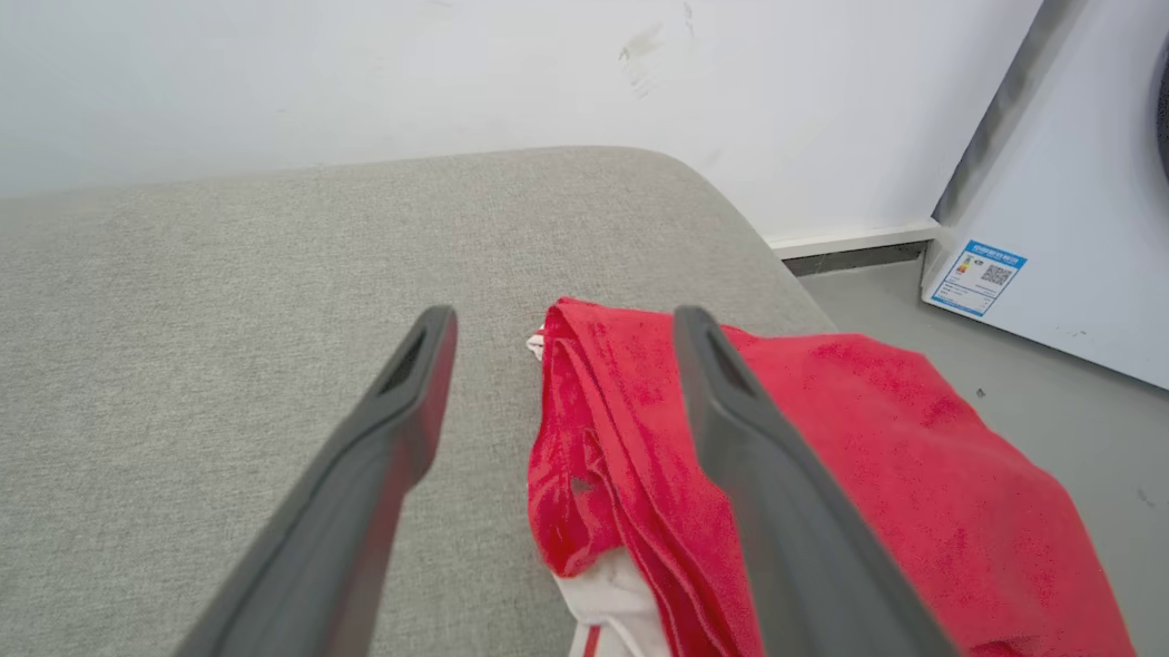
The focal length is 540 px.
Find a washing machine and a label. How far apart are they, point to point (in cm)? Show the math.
Washing machine: pixel (1100, 249), depth ≈ 70.1 cm
Label: pixel (986, 266), depth ≈ 77.9 cm
Difference across the image ≈ 10.5 cm
Depth difference = 77.9 − 70.1 = 7.8 cm
Total distance = √(difference across the image² + depth difference²) = √(10.5² + 7.8²) = 13.1 cm
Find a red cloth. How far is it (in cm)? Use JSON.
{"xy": [887, 428], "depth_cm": 19.6}
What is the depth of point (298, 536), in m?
0.062
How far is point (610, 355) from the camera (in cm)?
21.4
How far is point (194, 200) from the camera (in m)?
0.365
